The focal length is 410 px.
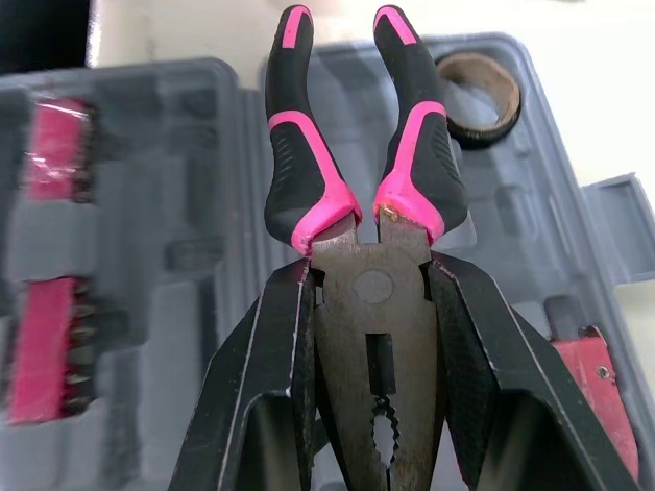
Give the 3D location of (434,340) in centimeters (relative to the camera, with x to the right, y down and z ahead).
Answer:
(2.1, 1.8, 7.9)

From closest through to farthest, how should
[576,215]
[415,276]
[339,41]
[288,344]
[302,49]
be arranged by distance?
[288,344], [415,276], [302,49], [576,215], [339,41]

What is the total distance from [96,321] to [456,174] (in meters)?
0.132

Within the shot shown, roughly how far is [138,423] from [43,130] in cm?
11.8

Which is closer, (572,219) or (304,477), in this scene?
(304,477)

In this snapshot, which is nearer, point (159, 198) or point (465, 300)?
point (465, 300)

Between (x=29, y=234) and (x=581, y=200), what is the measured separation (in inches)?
8.01

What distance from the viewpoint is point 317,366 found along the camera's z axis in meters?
0.078

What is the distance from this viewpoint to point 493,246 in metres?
0.158

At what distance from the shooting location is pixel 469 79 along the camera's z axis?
0.577ft

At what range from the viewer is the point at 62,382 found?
0.134 meters

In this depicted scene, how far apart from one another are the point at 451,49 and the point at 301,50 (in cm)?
9.5

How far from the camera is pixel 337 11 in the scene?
0.194 m

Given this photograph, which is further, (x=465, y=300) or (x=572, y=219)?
(x=572, y=219)

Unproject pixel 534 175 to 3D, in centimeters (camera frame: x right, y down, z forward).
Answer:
(8.4, -2.8, 16.4)

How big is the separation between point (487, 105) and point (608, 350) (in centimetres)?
10.6

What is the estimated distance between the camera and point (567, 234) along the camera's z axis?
156 millimetres

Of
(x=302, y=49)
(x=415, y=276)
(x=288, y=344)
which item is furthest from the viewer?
(x=302, y=49)

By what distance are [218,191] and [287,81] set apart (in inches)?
2.49

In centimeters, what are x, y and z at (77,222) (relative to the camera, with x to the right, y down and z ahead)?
(-9.3, -0.9, 15.1)

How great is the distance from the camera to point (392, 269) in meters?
0.086

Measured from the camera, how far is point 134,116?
0.171 m

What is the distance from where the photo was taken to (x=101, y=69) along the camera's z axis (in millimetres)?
161
